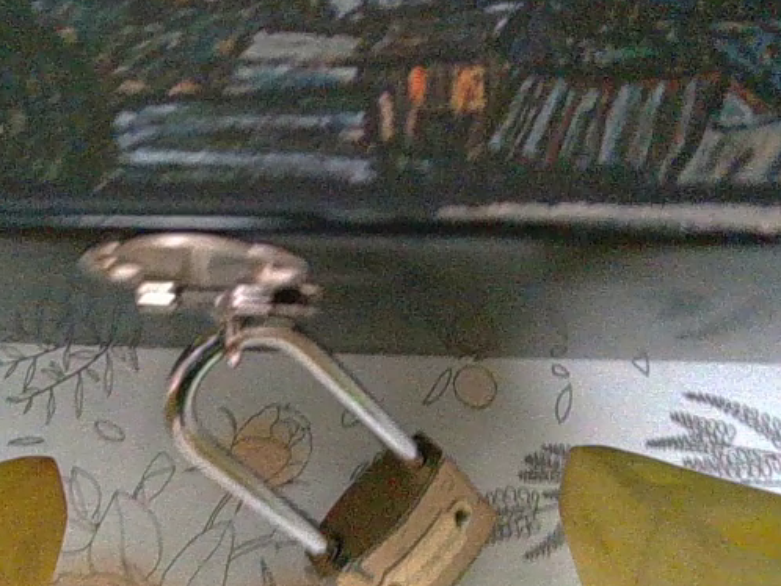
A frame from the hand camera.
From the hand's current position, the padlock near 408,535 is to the right.
